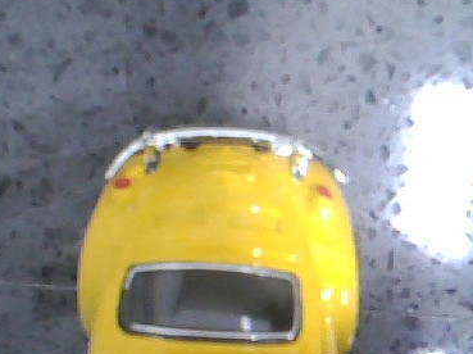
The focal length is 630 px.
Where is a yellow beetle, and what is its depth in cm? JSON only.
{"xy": [221, 275], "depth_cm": 8.9}
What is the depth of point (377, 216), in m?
0.12
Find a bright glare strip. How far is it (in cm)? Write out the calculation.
Location: (445, 140)
Endpoints: (429, 253), (456, 83)
Size in pixels = √((456 - 429)² + (253 - 83)²) = 172 px
Actual size ≈ 3.0 cm
Distance from the camera = focal length · actual size / size in pixels = 630 · 3.0 / 172 = 11.0 cm
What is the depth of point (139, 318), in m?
0.09
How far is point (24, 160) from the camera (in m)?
0.12
